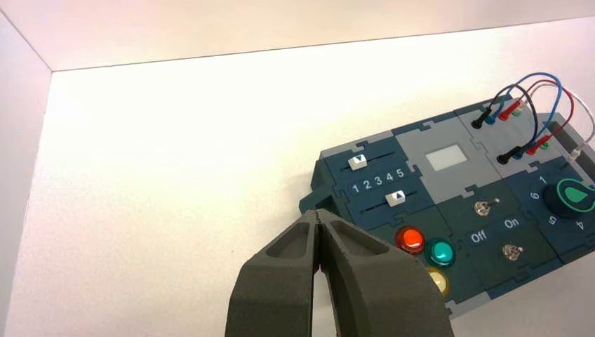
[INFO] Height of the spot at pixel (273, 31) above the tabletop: 4 centimeters
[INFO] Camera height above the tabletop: 41 centimeters
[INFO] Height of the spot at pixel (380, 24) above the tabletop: 3 centimeters
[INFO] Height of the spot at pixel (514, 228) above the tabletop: 9 centimeters
